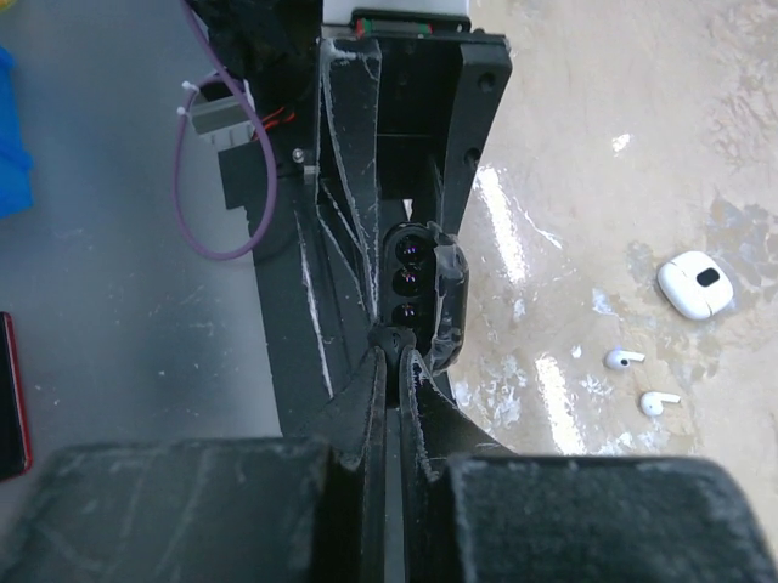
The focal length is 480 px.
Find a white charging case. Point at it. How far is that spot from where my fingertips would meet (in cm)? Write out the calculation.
Where the fingertips would meet: at (394, 356), depth ≈ 14.9 cm
White charging case: at (693, 282), depth ≈ 37.6 cm
Ahead = object depth - fingertip depth = 37.6 - 14.9 = 22.7 cm
Right of the fingertips ≈ 23.5 cm
Down from the fingertips ≈ -3.1 cm
Distance = sqrt(ahead^2 + right^2 + down^2) = sqrt(22.7^2 + 23.5^2 + (-3.1)^2) = 32.8 cm
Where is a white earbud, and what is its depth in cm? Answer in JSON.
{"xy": [652, 400], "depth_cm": 37.1}
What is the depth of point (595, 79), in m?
0.454
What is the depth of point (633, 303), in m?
0.401
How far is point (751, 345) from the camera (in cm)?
38.2
